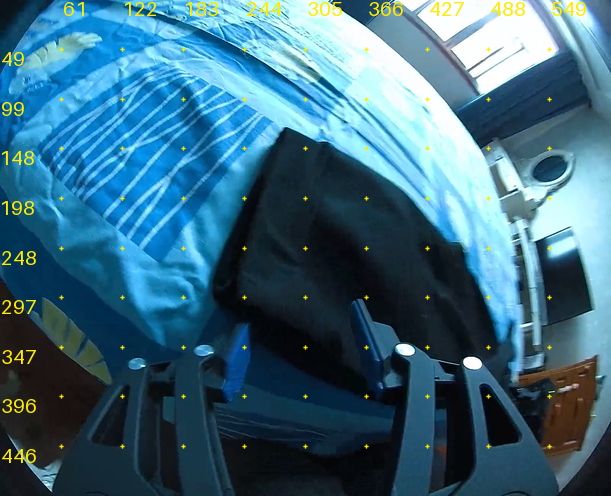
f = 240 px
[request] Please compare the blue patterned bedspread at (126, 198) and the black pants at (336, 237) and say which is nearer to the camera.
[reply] blue patterned bedspread
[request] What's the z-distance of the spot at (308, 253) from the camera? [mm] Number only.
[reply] 155
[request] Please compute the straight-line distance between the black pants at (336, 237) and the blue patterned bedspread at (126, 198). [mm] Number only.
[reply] 145
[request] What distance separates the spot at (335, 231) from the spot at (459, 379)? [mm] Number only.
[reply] 127
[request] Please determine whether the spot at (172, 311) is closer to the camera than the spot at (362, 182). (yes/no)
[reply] yes
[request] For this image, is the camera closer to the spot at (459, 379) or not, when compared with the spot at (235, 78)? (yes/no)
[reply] yes
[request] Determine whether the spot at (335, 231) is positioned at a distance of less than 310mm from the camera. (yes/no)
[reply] yes
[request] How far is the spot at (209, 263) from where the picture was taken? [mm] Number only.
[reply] 134
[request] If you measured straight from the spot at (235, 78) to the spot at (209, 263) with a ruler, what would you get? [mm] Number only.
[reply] 204
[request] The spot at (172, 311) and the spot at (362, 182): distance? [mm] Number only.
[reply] 175
